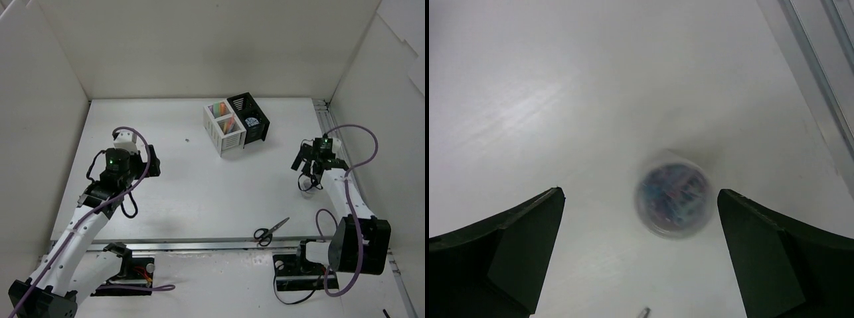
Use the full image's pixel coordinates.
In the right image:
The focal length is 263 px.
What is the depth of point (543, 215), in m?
0.123
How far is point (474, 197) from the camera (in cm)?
25.2
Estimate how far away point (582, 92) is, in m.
0.228
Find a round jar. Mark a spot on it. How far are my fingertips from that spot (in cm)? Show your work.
Where the fingertips would meet: at (639, 194), depth ≈ 14.9 cm
Round jar: at (671, 201), depth ≈ 20.3 cm
Ahead = object depth − fingertip depth = 20.3 − 14.9 = 5.4 cm
Right of the fingertips ≈ 2.5 cm
Down from the fingertips ≈ 1.3 cm
Straight-line distance = √(ahead² + right² + down²) = √(5.4² + 2.5² + 1.3²) = 6.1 cm
